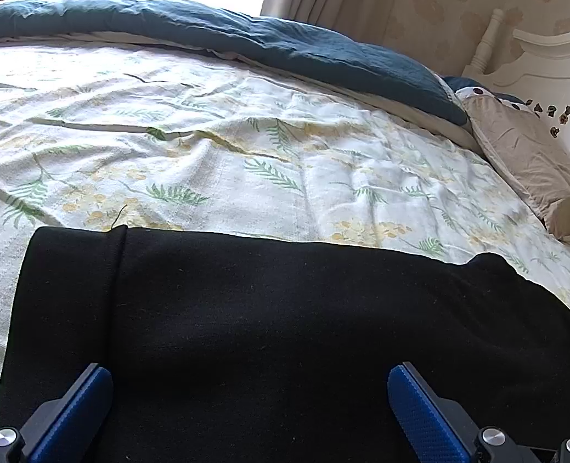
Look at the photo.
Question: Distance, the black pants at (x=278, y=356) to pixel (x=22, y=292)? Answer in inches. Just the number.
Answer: 3.8

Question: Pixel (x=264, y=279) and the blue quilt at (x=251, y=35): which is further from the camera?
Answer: blue quilt at (x=251, y=35)

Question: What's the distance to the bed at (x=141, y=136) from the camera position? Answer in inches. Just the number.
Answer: 9.8

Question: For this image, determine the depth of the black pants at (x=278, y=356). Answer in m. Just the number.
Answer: 0.107

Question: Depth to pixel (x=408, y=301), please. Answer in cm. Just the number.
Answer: 14.7

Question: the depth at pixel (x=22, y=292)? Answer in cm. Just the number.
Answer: 9.3

